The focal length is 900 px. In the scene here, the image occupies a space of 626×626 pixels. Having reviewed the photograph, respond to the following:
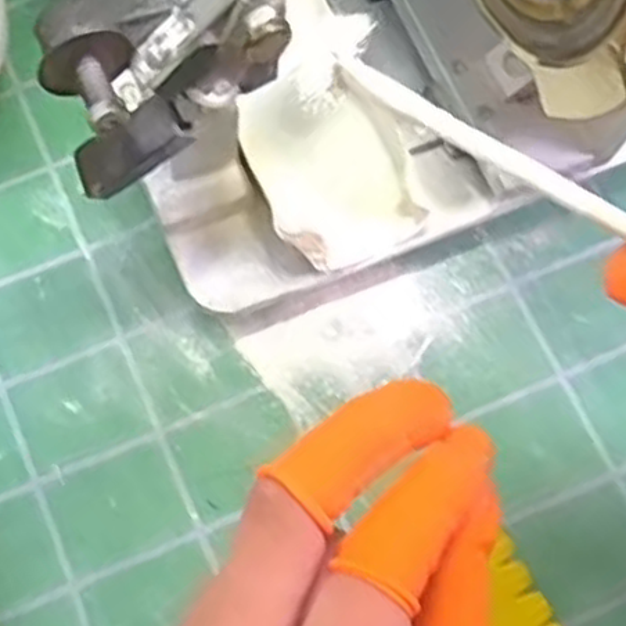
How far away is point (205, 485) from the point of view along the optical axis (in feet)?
1.032

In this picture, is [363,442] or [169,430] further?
[169,430]

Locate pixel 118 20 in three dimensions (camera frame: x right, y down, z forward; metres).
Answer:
(-0.047, -0.070, 0.215)

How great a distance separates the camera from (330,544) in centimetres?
21.5

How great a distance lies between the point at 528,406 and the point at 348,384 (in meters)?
0.065

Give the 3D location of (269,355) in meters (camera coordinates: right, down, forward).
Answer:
(-0.016, 0.016, 0.331)

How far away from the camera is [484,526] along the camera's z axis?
23.8 centimetres

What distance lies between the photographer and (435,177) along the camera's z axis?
333 mm

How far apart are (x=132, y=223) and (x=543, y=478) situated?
177 mm

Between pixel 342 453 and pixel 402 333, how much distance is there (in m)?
0.125

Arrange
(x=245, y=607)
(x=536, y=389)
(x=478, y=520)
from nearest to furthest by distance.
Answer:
1. (x=245, y=607)
2. (x=478, y=520)
3. (x=536, y=389)

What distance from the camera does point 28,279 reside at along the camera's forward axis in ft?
1.084

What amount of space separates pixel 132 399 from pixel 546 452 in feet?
0.488

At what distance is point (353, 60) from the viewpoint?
22.8 cm

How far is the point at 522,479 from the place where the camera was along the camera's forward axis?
1.070 feet

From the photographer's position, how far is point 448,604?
0.230 metres

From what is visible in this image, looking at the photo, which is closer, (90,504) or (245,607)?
(245,607)

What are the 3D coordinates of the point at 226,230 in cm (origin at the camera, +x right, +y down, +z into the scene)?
(-3.1, -2.9, 32.0)

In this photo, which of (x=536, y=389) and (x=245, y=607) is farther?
(x=536, y=389)

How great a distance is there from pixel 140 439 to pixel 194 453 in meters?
0.020

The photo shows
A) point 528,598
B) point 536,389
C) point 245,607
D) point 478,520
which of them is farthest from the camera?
point 536,389

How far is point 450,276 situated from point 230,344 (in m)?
0.087

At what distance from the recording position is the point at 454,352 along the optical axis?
338 millimetres
